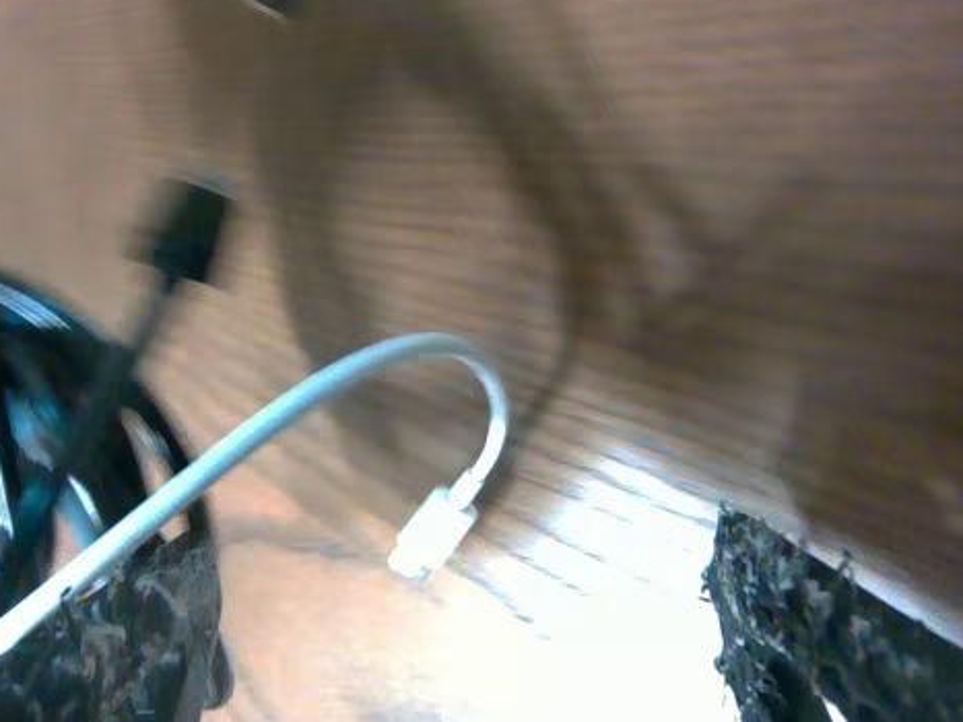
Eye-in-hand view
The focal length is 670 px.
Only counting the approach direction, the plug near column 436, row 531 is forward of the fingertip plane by 5.3cm.
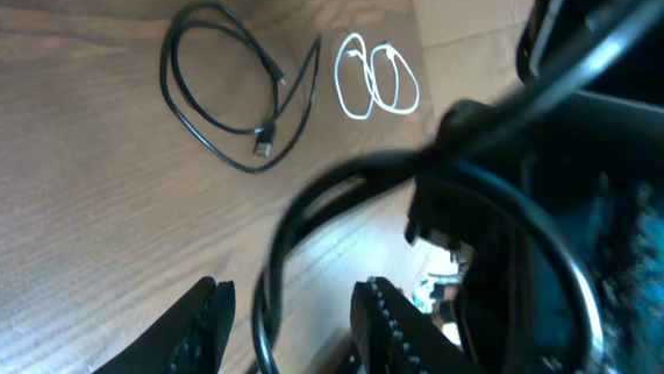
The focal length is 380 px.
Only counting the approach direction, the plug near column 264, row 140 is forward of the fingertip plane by 27.3cm.
